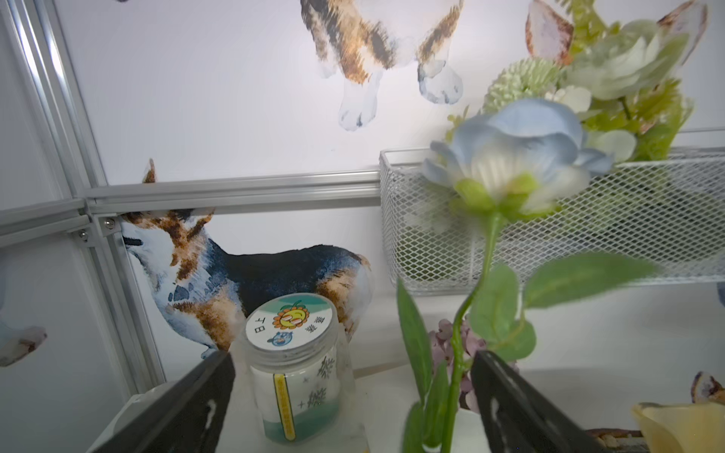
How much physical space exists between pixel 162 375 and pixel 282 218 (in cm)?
33.4

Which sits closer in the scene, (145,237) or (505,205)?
(505,205)

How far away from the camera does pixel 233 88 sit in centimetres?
31.5

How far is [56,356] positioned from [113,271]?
0.10 m

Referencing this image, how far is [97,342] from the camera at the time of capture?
1.130ft

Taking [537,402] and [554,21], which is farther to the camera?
[554,21]

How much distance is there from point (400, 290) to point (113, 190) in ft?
1.23

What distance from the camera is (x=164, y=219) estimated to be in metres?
0.35

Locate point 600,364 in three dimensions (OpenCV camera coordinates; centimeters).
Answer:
(38.5, 21.0, 39.6)

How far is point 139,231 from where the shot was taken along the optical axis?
0.36 metres

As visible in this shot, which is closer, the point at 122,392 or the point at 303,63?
the point at 303,63

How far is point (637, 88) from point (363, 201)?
0.26 m

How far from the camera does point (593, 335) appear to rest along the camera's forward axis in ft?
1.26

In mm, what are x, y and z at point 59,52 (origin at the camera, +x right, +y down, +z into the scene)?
(-344, -184, 294)

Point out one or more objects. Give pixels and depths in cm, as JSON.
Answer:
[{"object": "lidded jar", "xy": [293, 353], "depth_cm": 19.0}, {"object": "white-blue rose", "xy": [510, 157], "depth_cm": 13.1}]

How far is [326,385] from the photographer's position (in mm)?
213

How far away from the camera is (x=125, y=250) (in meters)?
0.36

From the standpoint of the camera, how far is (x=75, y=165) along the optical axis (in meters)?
0.31
